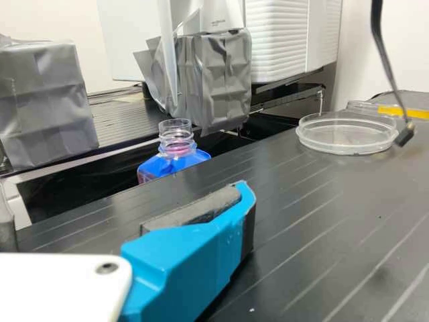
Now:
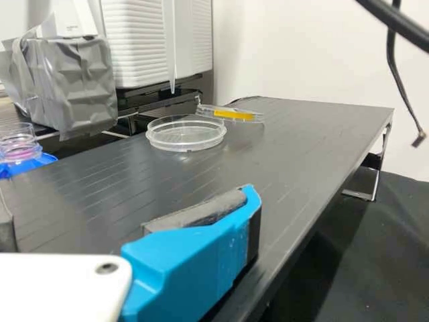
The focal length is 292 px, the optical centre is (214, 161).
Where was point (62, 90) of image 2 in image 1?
[208, 86]
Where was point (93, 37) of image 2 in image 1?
[238, 31]
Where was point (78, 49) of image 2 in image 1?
[224, 44]
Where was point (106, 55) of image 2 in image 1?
[247, 49]
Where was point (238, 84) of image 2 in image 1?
[366, 77]
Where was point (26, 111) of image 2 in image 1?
[165, 107]
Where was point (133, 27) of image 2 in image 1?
[275, 17]
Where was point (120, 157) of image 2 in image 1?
[277, 158]
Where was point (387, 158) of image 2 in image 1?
out of view
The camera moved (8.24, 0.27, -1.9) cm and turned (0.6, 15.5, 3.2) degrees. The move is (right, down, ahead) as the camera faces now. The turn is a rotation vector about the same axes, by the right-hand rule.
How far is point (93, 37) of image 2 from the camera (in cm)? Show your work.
Match in image 1: (238, 31)
Lens distortion: small
Corrected for the turn = (238, 31) rotated by (-0.6, -15.5, -3.2) degrees = (151, 33)
Disparity in x = 151 - 93 = 58 px
Pixels from centre = 151 - 214 = -63 px
Depth = (focal length * move right - pixels from centre * move ahead) / disparity = (292 * 8.24 - (-63) * (-1.9)) / 58 = (2406.08 - 119.7) / 58 = 2286.38 / 58 = 39.4 cm
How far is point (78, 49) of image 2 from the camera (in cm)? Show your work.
Match in image 1: (224, 44)
Lens distortion: small
Corrected for the turn = (224, 44) rotated by (-0.6, -15.5, -3.2) degrees = (137, 46)
Disparity in x = 137 - 78 = 59 px
Pixels from centre = 137 - 214 = -77 px
Depth = (focal length * move right - pixels from centre * move ahead) / disparity = (292 * 8.24 - (-77) * (-1.9)) / 59 = (2406.08 - 146.3) / 59 = 2259.78 / 59 = 38.3 cm
